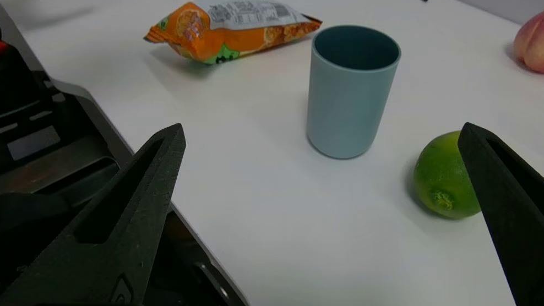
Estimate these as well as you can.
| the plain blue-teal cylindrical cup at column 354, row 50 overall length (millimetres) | 119 |
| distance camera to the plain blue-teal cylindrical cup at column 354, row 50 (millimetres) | 327 |
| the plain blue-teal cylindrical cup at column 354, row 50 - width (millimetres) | 65 |
